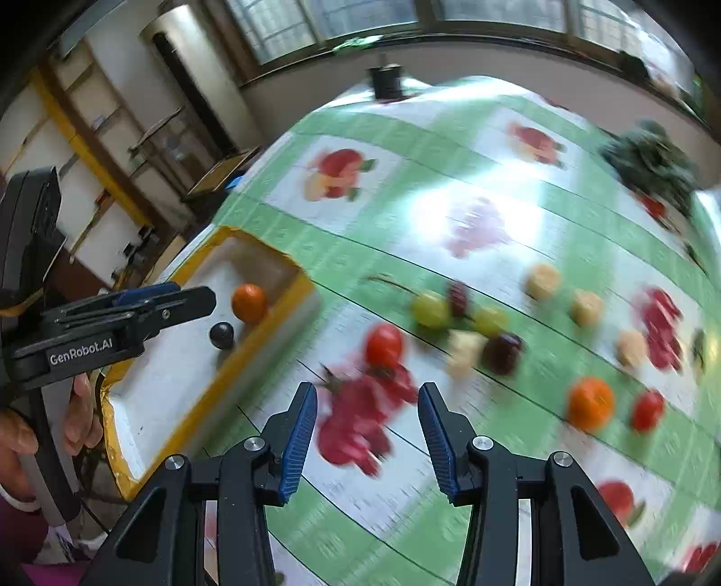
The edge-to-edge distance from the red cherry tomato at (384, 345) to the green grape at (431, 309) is 16 millimeters.
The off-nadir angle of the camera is 38°.
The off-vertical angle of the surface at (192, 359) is 89°.
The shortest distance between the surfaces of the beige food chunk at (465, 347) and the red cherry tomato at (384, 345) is 33 millimeters.
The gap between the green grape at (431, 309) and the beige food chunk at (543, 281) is 68 millimeters.
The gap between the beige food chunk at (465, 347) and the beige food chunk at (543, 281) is 64 millimeters.
